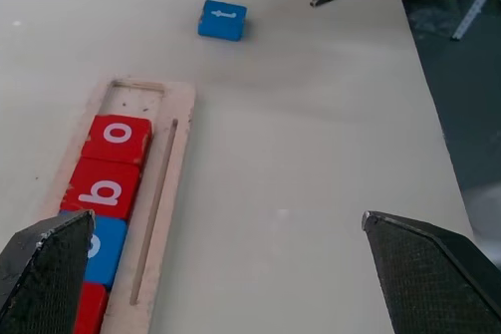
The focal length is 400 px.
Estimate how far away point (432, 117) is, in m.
0.236
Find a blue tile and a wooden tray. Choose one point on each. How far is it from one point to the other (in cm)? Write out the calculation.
Blue tile: at (221, 21), depth ≈ 26.2 cm
Wooden tray: at (166, 103), depth ≈ 22.4 cm
Gap across the image ≈ 7.3 cm
Depth gap = 26.2 - 22.4 = 3.8 cm
Straight-line distance = √(gap across the image² + depth gap²) = √(7.3² + 3.8²) = 8.2 cm
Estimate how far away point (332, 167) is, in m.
0.207
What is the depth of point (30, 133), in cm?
20.5
